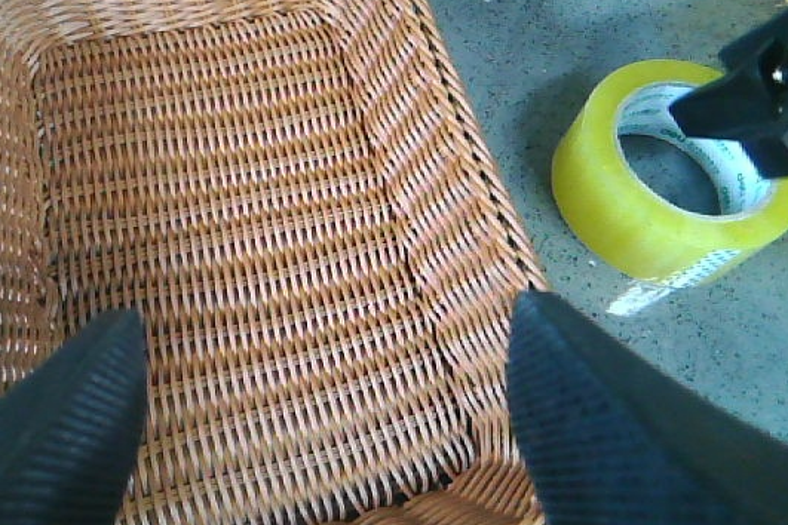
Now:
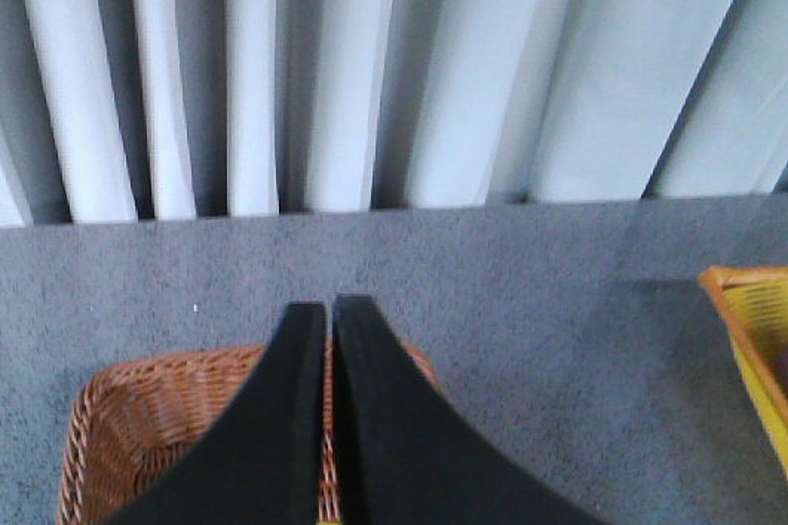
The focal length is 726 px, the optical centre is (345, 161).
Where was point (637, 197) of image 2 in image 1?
out of view
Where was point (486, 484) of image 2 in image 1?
on the gripper
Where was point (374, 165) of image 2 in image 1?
out of view
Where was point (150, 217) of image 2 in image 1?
out of view
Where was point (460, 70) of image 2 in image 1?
out of view
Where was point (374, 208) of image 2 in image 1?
out of view
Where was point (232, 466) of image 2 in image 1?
on the gripper
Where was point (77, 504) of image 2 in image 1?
out of view
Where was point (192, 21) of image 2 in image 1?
out of view
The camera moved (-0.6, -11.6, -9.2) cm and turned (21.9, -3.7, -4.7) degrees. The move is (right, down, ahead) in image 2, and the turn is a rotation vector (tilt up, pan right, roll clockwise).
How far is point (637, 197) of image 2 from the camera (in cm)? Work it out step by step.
Match in image 1: out of view, so can't triangulate
Depth by eye ~ 76.2 cm
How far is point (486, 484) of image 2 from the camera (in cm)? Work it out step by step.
Match in image 1: it moves with the camera, so can't triangulate
Depth by eye ~ 6.6 cm
